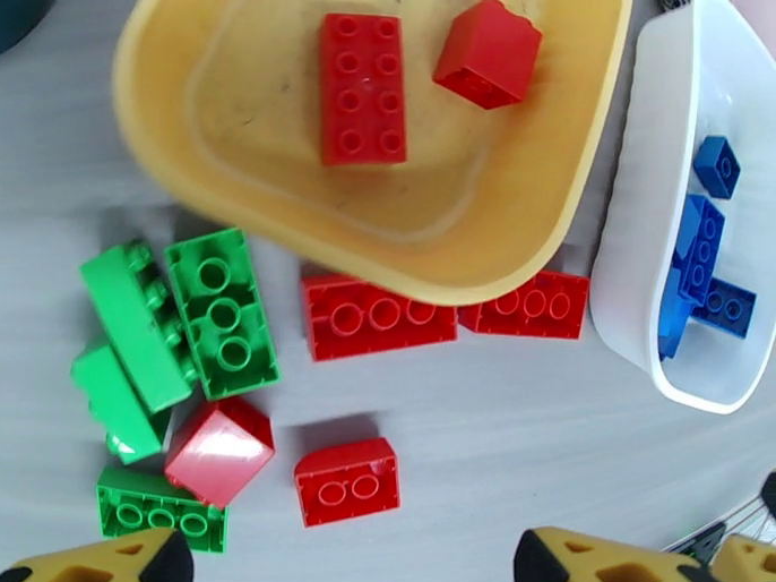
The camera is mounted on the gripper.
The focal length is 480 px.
need width of the small red brick at [347, 480]
Measure in metres.
0.047

Can you see whether the yellow tray at [505, 244] or the small red brick at [347, 480] is farther from the camera?
small red brick

